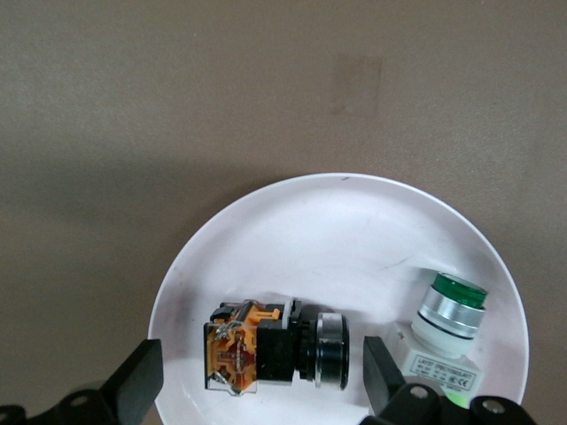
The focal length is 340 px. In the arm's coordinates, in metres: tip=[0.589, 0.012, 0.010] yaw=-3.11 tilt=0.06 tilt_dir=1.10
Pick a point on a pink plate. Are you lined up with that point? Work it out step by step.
Pink plate: pixel (337, 240)
Spot straight below the gripper: (264, 346)
Gap right in the picture ≈ 0.037 m
Gap up in the picture ≈ 0.047 m
Picture right, in the arm's axes = (cos(yaw), sin(yaw)) = (cos(-3.11), sin(-3.11)) = (-1.000, -0.032)
Picture up, in the arm's axes = (-sin(yaw), cos(yaw)) = (0.032, -1.000)
Move = gap right × picture right + gap up × picture up = 0.037 × (-1.000, -0.032) + 0.047 × (0.032, -1.000) = (-0.035, -0.048) m
Target = tip + move = (0.589, 0.012) + (-0.035, -0.048) = (0.554, -0.036) m
Length of the move = √((-0.035)² + (-0.048)²) = 0.059 m
Lined up (within 0.02 m)? 0.059 ≥ 0.02, so no
